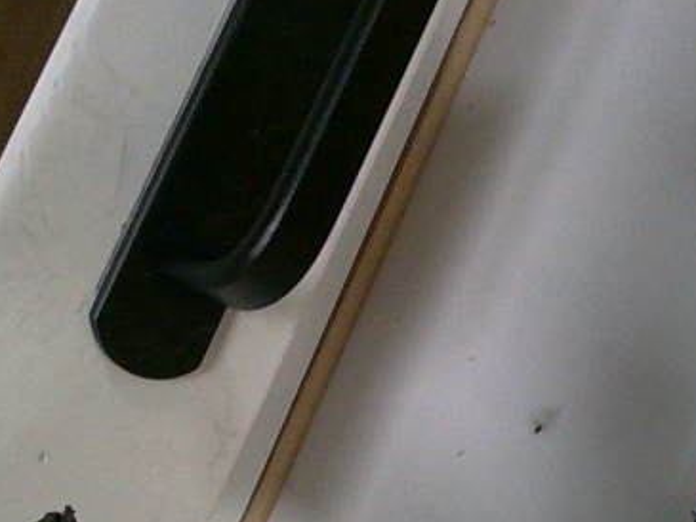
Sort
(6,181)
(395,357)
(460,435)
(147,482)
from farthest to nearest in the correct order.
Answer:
(395,357), (460,435), (147,482), (6,181)

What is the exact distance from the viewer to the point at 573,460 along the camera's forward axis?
0.251 meters

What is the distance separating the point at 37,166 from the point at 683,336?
0.203m

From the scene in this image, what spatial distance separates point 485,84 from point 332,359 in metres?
0.138

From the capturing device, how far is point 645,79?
0.983 feet

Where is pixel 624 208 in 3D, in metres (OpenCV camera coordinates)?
(0.098, -0.018, 0.281)

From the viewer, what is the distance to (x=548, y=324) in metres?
0.279

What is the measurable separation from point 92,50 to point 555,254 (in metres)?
0.198

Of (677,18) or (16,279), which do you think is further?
(677,18)

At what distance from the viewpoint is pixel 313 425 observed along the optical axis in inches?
12.89

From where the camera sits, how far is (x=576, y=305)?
0.275 metres

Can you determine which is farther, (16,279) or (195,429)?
(195,429)

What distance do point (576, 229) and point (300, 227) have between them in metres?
0.177

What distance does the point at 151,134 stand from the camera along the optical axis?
0.150 meters

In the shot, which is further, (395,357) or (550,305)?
(395,357)

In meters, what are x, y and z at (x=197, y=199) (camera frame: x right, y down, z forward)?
(-0.031, -0.012, 0.154)

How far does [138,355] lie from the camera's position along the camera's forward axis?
0.501ft

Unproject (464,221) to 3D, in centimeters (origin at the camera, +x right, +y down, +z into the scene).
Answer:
(4.8, -1.6, 32.4)

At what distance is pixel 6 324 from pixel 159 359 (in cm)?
3.2

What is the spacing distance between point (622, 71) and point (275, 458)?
20.8cm

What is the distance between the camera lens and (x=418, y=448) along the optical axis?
28.9cm

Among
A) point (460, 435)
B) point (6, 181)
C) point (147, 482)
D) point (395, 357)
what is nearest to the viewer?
point (6, 181)

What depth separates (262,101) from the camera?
0.526 ft
